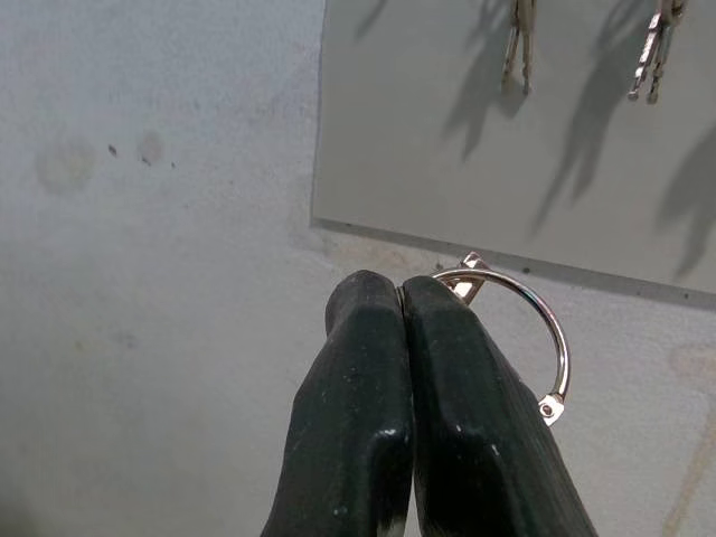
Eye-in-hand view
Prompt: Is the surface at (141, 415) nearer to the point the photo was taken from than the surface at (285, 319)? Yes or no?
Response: no

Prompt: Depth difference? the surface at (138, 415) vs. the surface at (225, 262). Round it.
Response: 12 centimeters

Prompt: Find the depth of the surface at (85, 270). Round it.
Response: 43 centimeters

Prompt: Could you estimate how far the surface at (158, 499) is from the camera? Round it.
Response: 52 centimeters

